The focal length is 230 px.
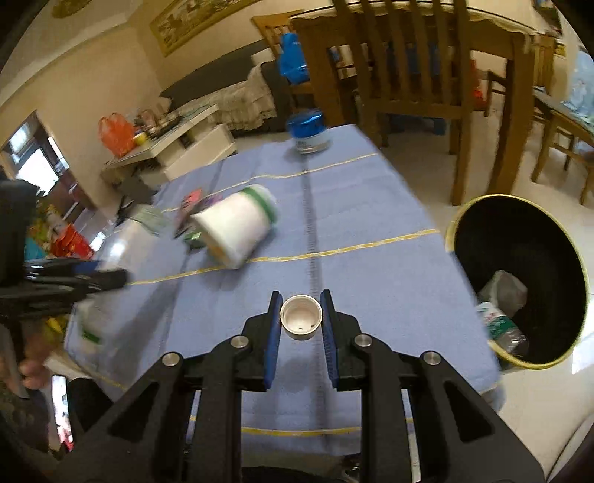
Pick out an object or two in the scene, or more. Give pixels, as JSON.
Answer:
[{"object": "bin", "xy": [520, 230]}]

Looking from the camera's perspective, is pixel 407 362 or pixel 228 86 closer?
pixel 407 362

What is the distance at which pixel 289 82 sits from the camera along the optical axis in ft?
3.478

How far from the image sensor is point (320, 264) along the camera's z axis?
211 millimetres

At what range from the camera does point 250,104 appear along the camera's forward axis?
4.801 ft

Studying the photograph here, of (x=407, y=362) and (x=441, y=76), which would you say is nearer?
(x=407, y=362)

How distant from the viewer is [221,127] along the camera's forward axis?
4.663ft

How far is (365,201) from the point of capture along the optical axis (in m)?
0.251

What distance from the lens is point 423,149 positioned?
106.1 cm

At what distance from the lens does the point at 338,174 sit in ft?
0.989

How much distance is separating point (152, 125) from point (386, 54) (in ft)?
6.003

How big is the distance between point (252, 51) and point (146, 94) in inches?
82.64

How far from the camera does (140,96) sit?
2338 mm

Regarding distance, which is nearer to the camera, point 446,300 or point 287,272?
point 446,300

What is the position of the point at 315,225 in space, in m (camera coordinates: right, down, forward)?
(0.018, -0.015, 0.248)

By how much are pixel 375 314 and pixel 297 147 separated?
301mm

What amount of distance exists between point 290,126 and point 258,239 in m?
0.221

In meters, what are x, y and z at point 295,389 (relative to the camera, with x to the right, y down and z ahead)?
(-0.003, 0.107, 0.138)
